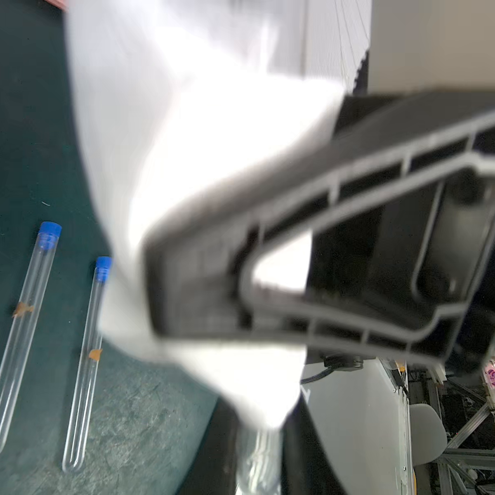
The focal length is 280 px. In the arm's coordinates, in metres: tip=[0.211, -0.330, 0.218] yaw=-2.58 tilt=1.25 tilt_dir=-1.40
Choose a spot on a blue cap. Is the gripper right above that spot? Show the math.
Blue cap: at (50, 231)
Spot straight below the gripper: (47, 422)
Offset right in the picture ≈ -0.051 m
Offset up in the picture ≈ 0.130 m
Picture right, in the arm's axes = (cos(yaw), sin(yaw)) = (cos(-2.58), sin(-2.58)) = (-0.846, -0.533)
Picture up, in the arm's axes = (-sin(yaw), cos(yaw)) = (0.533, -0.846)
Move = offset right · picture right + offset up · picture up = -0.051 · (-0.846, -0.533) + 0.130 · (0.533, -0.846) = (0.112, -0.083) m
New position = tip + move = (0.211, -0.330) + (0.112, -0.083) = (0.323, -0.413) m
Distance to move = √(0.112² + (-0.083)²) = 0.139 m
Lined up (within 0.02 m)? 0.139 ≥ 0.02, so no
